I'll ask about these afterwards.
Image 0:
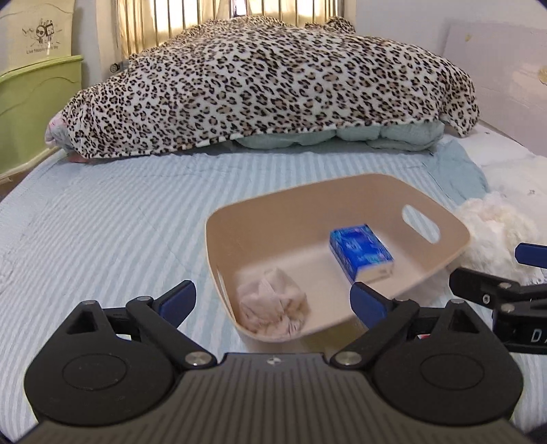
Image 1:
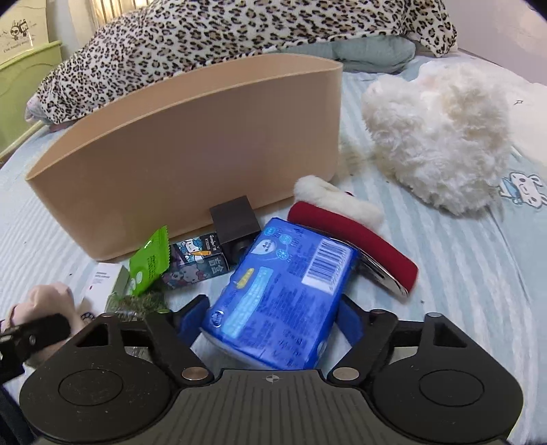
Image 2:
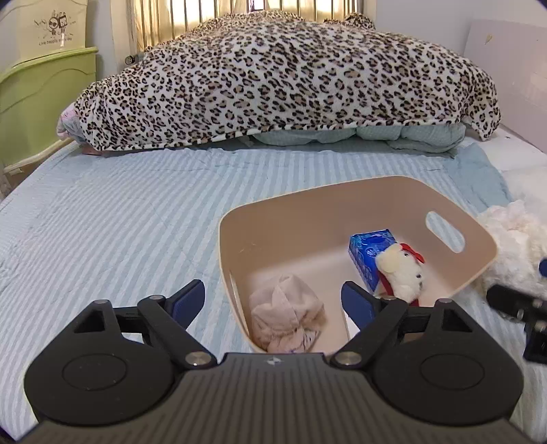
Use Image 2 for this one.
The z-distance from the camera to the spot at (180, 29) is 143.8 cm.
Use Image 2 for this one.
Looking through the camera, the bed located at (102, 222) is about 44.0 cm away.
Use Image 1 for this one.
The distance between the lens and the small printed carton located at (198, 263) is 17.8 cm.
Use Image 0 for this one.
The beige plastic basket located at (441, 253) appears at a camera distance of 29.6 cm.
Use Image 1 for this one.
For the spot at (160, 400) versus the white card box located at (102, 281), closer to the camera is the spot at (160, 400).
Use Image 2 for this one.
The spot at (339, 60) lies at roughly 53.6 cm from the camera.
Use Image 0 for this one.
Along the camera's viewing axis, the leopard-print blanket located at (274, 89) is 59.9 cm out.
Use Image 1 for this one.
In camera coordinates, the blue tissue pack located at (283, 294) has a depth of 12.6 cm.
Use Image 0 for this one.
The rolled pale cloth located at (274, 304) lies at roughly 24.8 cm from the camera.
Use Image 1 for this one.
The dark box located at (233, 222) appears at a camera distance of 19.1 cm.
